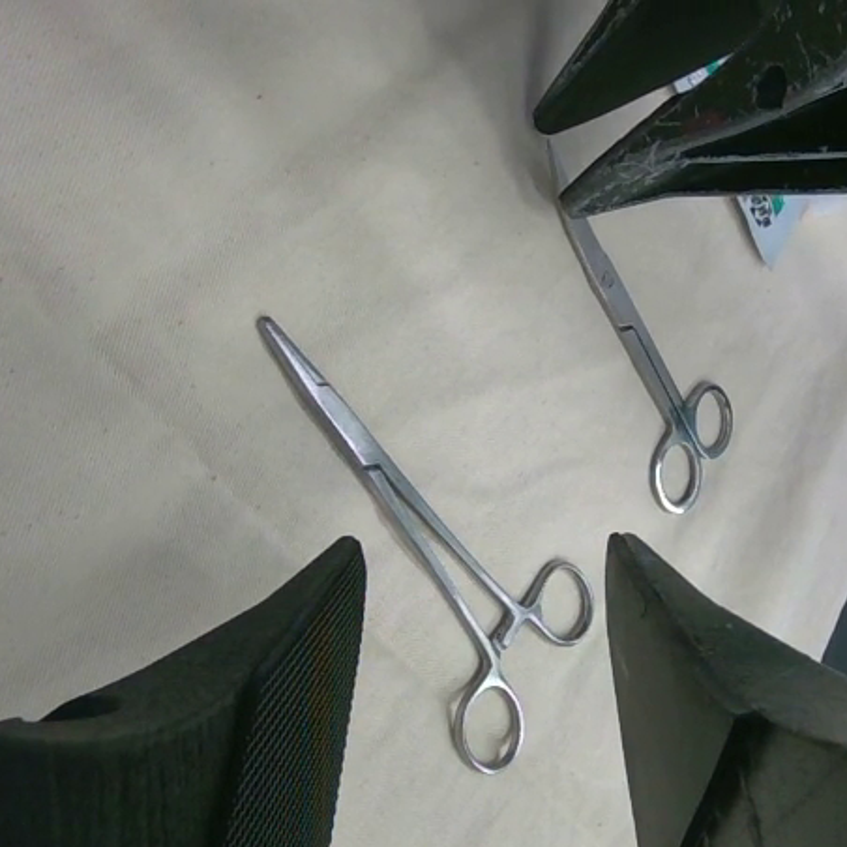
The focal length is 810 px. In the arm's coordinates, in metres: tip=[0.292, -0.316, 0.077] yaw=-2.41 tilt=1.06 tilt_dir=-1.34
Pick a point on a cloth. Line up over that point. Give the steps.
Cloth: pixel (12, 192)
Spot straight below the gripper: (326, 530)
Error right in the picture: about -0.067 m
Error up in the picture: about 0.066 m
Picture right, in the arm's axes = (cos(yaw), sin(yaw)) = (cos(-2.41), sin(-2.41)) = (-0.744, -0.668)
Picture up, in the arm's axes = (-sin(yaw), cos(yaw)) = (0.668, -0.744)
Move = error right * picture right + error up * picture up = -0.067 * (-0.744, -0.668) + 0.066 * (0.668, -0.744) = (0.094, -0.004) m
Target = tip + move = (0.292, -0.316) + (0.094, -0.004) = (0.386, -0.320) m
Distance to move = sqrt(0.094^2 + (-0.004)^2) = 0.094 m
Lined up already (within 0.02 m)? 0.094 >= 0.02, so no
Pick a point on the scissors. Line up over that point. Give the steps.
Scissors: pixel (358, 448)
Spot straight below the gripper: (326, 530)
Error right in the picture: about 0.008 m
Error up in the picture: about 0.020 m
Picture right, in the arm's axes = (cos(yaw), sin(yaw)) = (cos(-2.41), sin(-2.41)) = (-0.744, -0.668)
Picture up, in the arm's axes = (-sin(yaw), cos(yaw)) = (0.668, -0.744)
Move = error right * picture right + error up * picture up = 0.008 * (-0.744, -0.668) + 0.020 * (0.668, -0.744) = (0.007, -0.020) m
Target = tip + move = (0.292, -0.316) + (0.007, -0.020) = (0.299, -0.336) m
Distance to move = sqrt(0.007^2 + (-0.020)^2) = 0.021 m
Lined up already (within 0.02 m)? 0.021 >= 0.02, so no
